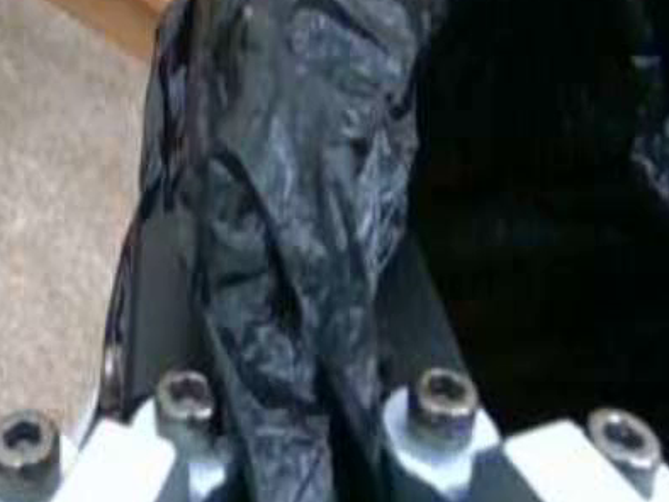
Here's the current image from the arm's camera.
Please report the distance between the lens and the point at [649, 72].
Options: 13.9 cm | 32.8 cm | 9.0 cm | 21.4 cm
21.4 cm

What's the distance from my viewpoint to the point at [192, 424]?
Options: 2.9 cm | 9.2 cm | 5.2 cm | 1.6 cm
9.2 cm

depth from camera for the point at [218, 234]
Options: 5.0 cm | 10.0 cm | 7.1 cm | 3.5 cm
10.0 cm

